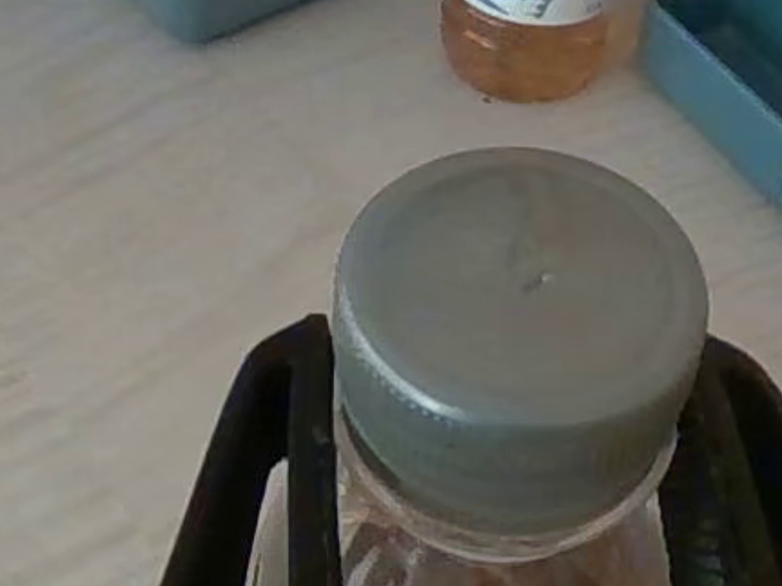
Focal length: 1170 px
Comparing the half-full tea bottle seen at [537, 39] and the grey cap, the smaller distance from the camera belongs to the grey cap.
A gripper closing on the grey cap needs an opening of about 3 cm.
